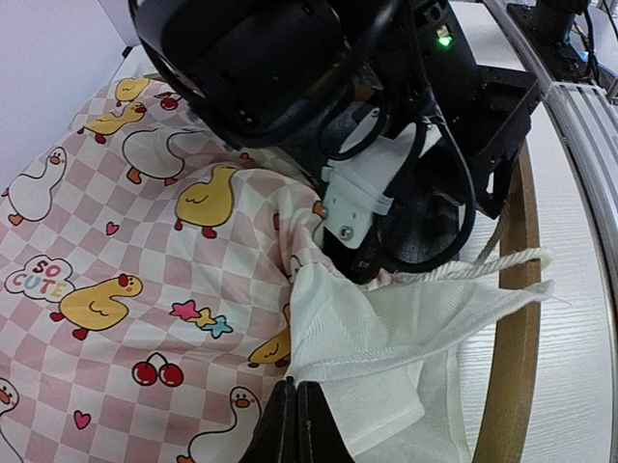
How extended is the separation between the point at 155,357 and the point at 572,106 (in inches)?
19.07

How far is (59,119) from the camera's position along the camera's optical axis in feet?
1.47

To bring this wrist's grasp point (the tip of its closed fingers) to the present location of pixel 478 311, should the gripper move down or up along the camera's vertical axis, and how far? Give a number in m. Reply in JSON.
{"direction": "up", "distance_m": 0.022}

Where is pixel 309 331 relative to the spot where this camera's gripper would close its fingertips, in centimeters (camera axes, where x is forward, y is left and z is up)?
(2.5, -0.4, 1.4)

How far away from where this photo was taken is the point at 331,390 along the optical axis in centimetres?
11.0

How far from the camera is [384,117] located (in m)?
0.15

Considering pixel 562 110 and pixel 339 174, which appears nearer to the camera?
pixel 339 174

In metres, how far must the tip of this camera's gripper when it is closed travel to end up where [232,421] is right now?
0.07

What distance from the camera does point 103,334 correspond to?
0.15 meters

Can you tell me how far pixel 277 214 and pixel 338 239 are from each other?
3.4cm

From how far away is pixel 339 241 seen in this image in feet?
0.55

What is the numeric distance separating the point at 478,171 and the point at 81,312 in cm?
21.9

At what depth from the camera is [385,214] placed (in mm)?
151

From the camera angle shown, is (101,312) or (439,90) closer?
(439,90)

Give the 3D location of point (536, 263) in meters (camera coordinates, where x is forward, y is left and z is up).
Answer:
(0.152, -0.134, -0.021)

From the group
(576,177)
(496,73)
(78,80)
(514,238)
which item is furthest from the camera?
(78,80)

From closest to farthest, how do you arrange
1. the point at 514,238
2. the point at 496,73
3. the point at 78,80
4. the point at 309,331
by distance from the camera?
1. the point at 309,331
2. the point at 496,73
3. the point at 514,238
4. the point at 78,80

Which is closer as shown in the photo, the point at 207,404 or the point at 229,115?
the point at 229,115

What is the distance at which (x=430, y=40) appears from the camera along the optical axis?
0.12 metres

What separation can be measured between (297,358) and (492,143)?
119 mm

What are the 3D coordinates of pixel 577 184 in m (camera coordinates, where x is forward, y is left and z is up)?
(0.261, -0.295, 0.044)

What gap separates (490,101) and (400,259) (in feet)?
0.30

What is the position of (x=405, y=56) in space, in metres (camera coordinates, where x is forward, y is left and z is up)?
(0.122, -0.044, 0.072)

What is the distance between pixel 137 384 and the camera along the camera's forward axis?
0.14 m

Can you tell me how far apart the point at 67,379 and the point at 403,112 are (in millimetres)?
222

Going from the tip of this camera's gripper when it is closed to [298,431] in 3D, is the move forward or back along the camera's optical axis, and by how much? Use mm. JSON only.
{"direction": "back", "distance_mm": 25}

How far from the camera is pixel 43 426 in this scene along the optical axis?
4.56 inches
